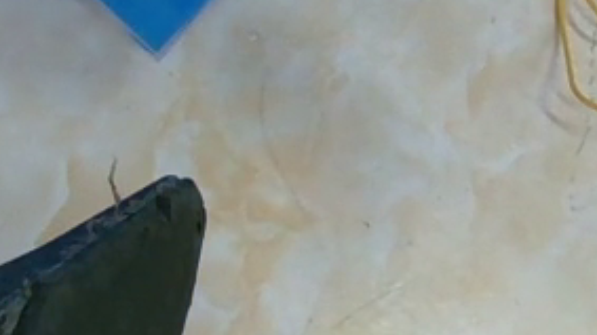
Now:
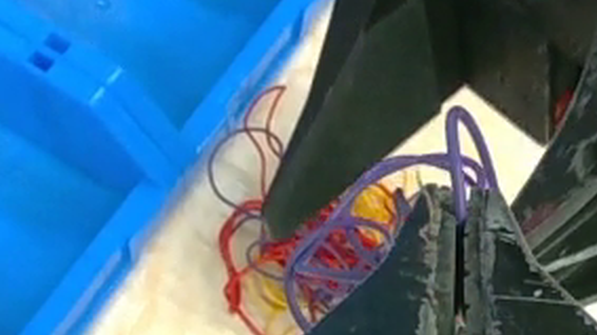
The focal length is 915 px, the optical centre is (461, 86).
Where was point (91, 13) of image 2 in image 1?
out of view
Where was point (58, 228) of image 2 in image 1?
out of view
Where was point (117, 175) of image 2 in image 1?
out of view
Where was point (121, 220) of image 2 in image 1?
out of view
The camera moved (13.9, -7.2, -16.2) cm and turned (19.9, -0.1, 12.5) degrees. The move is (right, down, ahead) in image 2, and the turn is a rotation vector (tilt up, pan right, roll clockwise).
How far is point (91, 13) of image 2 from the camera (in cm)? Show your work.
Match in image 1: out of view, so can't triangulate
Depth by eye ≈ 52.9 cm
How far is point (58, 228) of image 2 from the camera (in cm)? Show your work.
Match in image 1: out of view, so can't triangulate
Depth by eye ≈ 47.1 cm
